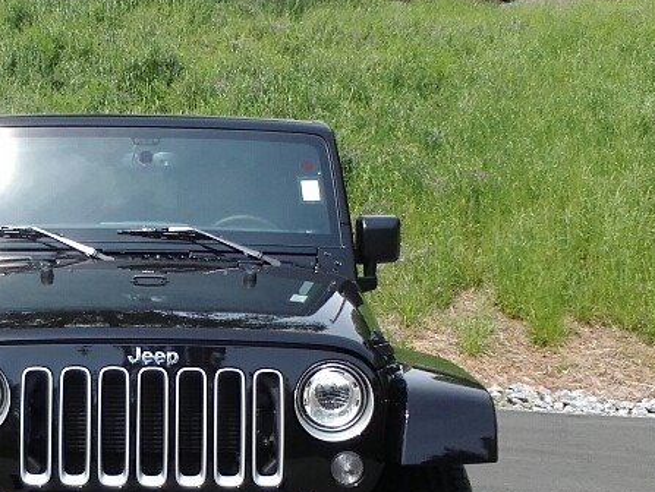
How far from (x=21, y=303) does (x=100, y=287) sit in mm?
303

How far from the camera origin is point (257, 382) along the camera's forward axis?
3.48m

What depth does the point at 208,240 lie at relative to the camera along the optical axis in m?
4.59

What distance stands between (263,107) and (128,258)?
1142 centimetres

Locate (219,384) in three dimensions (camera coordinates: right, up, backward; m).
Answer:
(-0.29, -0.37, -3.46)

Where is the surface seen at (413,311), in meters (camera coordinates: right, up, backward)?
(0.78, -0.60, -11.84)

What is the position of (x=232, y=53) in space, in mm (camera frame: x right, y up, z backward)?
(-1313, 2636, -17800)

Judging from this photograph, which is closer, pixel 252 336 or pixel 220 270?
pixel 252 336

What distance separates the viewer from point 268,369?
11.5ft

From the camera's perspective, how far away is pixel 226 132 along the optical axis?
16.6 feet

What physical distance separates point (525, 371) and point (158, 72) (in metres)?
7.55

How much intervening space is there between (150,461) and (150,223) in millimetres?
1449

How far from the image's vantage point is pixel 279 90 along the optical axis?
16280 mm

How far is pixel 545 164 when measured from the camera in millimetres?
14437

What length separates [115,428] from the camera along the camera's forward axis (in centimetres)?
340

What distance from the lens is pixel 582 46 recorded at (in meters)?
19.5

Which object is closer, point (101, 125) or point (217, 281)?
point (217, 281)

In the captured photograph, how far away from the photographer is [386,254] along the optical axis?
4.89 meters

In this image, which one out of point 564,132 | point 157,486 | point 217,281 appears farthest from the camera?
point 564,132

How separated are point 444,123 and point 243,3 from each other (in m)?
5.62

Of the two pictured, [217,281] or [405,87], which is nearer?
[217,281]

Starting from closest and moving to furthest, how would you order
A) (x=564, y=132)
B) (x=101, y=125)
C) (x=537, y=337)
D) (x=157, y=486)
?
(x=157, y=486), (x=101, y=125), (x=537, y=337), (x=564, y=132)

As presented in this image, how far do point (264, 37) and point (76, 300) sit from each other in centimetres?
1518
